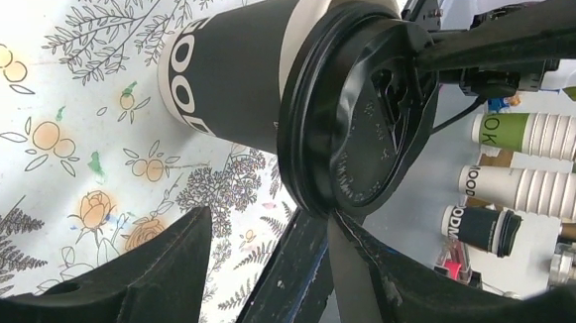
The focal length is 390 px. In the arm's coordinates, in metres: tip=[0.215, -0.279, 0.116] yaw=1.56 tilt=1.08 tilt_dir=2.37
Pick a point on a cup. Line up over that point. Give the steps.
Cup: pixel (226, 63)
Going straight down, the gripper lands at: (127, 182)
Gap right in the picture ≈ 0.013 m
Gap up in the picture ≈ 0.059 m
Picture right, in the arm's axes = (cos(yaw), sin(yaw)) = (cos(1.56), sin(1.56)) = (0.011, 1.000)
Picture up, in the arm's axes = (-sin(yaw), cos(yaw)) = (-1.000, 0.011)
Move = gap right × picture right + gap up × picture up = 0.013 × (0.011, 1.000) + 0.059 × (-1.000, 0.011) = (-0.059, 0.014) m
New position = tip + move = (0.215, -0.279) + (-0.059, 0.014) = (0.156, -0.265) m
Length of the move = √((-0.059)² + 0.014²) = 0.061 m
Lined up to begin with (within 0.02 m)? 0.061 ≥ 0.02, so no
